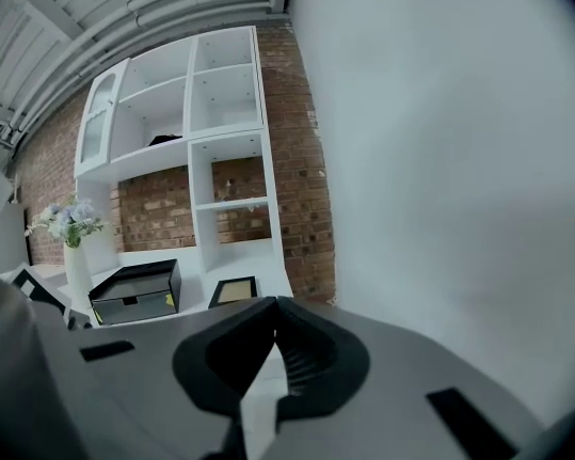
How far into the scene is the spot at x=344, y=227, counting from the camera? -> Approximately 28.7in.
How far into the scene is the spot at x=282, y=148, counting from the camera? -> Approximately 30.9in.
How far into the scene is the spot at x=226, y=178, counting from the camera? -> Approximately 30.1in.
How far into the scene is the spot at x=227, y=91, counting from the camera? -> Approximately 22.5in.
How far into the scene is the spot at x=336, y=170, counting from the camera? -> Approximately 27.7in.
